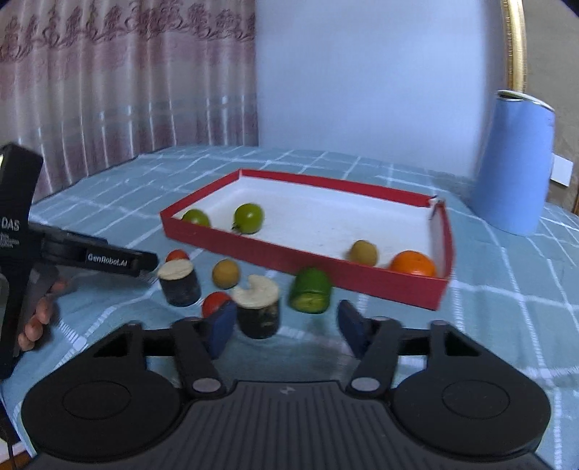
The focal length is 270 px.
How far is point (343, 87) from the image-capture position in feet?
3.419

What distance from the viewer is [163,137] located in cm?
108.2

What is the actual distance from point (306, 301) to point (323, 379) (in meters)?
0.063

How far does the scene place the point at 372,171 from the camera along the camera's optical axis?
1.846 feet

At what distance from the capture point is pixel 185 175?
54.1 centimetres

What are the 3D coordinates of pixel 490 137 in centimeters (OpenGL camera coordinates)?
(34.8, 17.4, -33.9)

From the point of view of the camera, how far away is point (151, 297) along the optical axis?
222 mm

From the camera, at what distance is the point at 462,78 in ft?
2.343

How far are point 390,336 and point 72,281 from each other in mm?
308

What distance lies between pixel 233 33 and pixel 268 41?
19.6 centimetres

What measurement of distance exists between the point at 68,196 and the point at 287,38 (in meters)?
1.196

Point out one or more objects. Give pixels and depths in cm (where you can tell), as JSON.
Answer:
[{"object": "red tray", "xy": [289, 250], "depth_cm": 23.5}, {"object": "small brown fruit", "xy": [362, 252], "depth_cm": 24.4}, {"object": "blue kettle", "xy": [515, 163]}, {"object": "orange", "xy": [412, 263], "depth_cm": 21.3}]

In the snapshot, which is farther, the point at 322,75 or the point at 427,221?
the point at 322,75

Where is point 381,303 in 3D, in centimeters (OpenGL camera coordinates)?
(8.2, -5.4, -21.9)

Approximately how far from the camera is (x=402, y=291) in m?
0.210

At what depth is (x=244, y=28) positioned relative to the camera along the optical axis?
115.3cm

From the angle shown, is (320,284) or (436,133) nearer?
(320,284)
